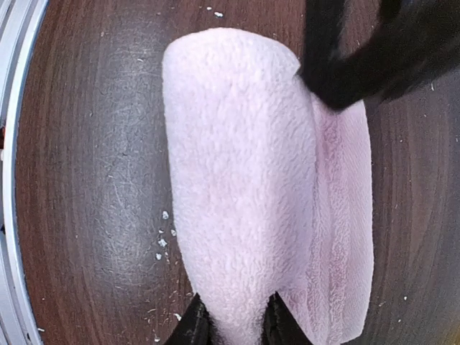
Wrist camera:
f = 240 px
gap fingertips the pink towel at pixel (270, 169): 2.3 in.
